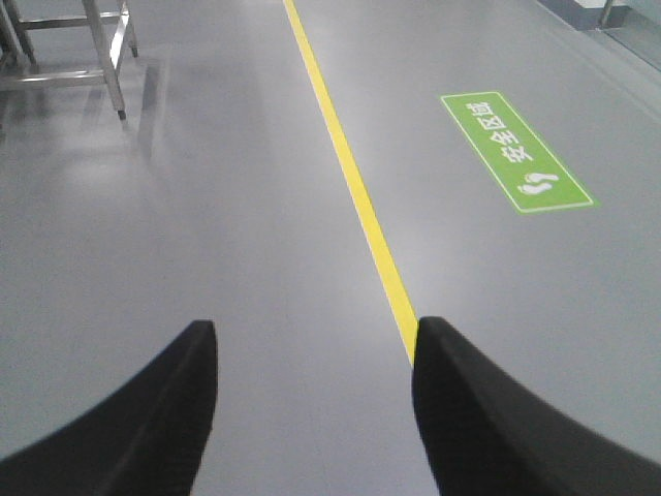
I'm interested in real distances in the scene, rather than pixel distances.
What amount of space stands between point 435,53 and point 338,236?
1.37 metres

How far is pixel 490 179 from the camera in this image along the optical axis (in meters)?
1.76

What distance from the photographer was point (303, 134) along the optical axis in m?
1.96

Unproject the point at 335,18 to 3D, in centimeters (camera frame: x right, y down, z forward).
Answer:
(9.2, -112.7, 279.1)

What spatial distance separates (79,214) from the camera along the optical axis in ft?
5.32

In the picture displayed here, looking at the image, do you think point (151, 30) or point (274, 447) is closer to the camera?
point (274, 447)

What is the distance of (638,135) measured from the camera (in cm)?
195.5

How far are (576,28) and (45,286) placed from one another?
108.69 inches

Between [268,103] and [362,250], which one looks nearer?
[362,250]

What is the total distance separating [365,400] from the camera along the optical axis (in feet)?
3.80

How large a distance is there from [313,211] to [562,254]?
753 millimetres

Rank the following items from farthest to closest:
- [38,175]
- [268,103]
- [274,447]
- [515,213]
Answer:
[268,103] → [38,175] → [515,213] → [274,447]

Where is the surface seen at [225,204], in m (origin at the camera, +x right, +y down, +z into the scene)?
(-0.302, -0.068, 1.661)

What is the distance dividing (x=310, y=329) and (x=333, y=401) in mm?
204

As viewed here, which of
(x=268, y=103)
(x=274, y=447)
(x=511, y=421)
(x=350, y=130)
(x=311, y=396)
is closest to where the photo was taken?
(x=511, y=421)

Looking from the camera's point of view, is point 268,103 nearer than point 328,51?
Yes

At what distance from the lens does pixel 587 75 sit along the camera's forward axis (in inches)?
91.14

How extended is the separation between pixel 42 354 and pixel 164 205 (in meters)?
0.58

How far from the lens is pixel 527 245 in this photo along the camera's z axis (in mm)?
1529

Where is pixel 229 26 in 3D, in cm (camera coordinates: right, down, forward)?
(-46.8, -105.2, 271.5)

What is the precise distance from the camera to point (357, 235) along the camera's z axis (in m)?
1.55

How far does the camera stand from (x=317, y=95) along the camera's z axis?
2.18 m

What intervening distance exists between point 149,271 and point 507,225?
1.08 m
